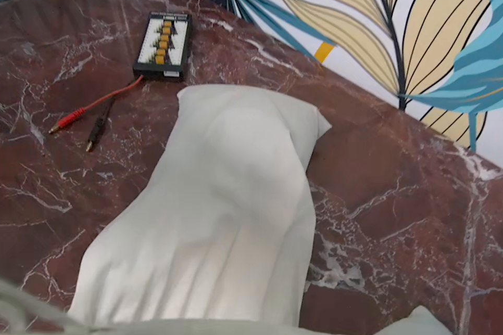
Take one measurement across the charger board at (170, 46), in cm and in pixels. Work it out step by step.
Physical size: about 6.8 cm
Edges: (142, 43), (188, 48)
Apparent size = sqrt((188 - 142)^2 + (48 - 43)^2) = 46 px
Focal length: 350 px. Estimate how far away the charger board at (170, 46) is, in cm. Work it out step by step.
Distance = focal length * physical size / apparent size = 350 * 6.8 / 46 = 51.7 cm
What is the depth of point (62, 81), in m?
0.475
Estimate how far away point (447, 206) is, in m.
0.419
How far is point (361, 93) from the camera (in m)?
0.529
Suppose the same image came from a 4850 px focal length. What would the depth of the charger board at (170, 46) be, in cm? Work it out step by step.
Distance = focal length * physical size / apparent size = 4850 * 6.8 / 46 = 717.0 cm
